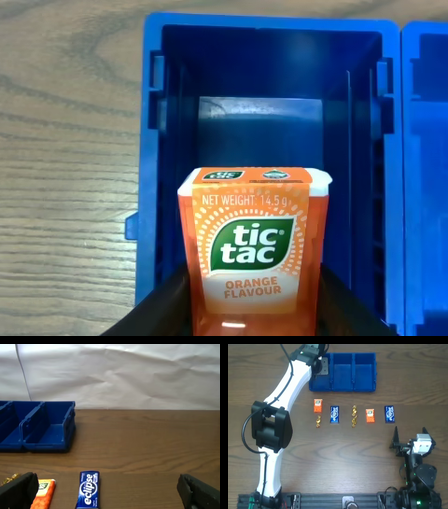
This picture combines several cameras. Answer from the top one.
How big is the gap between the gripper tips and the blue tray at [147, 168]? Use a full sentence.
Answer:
The separation between the fingertips and the blue tray at [147, 168] measures 53 mm.
